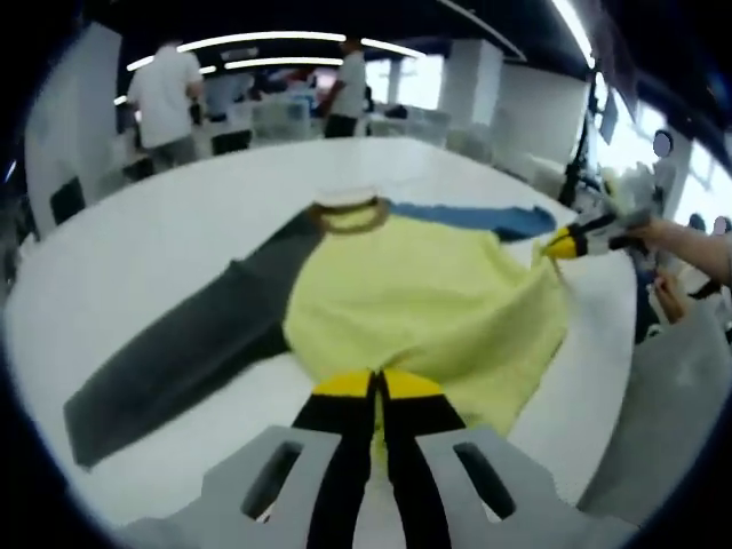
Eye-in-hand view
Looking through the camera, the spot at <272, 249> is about 279 mm away.
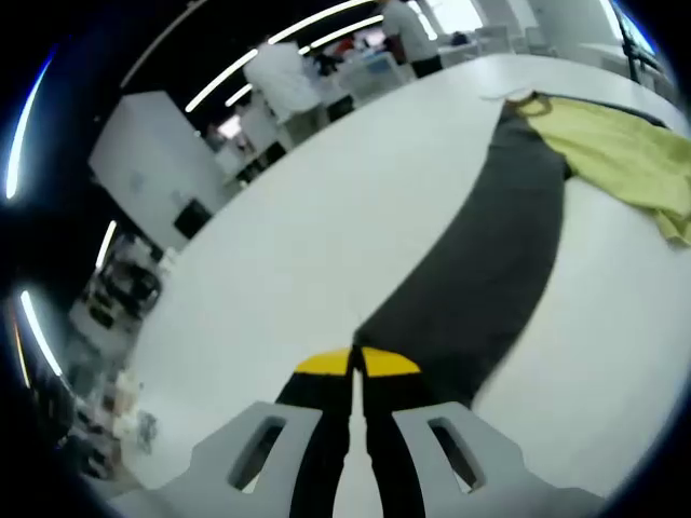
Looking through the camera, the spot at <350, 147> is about 527 mm away.
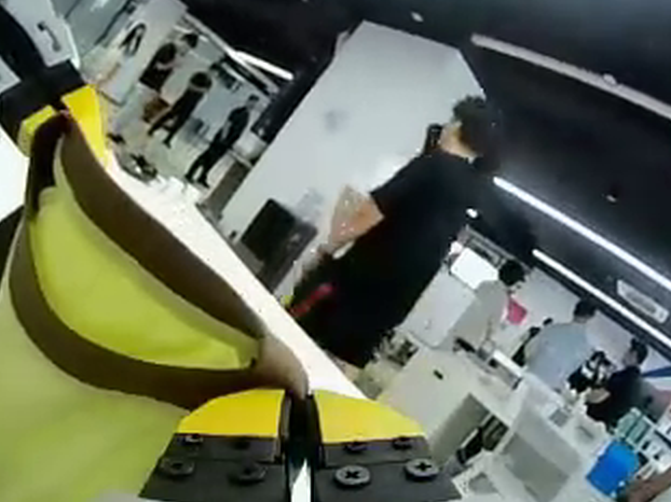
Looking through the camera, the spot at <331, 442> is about 89 mm away.
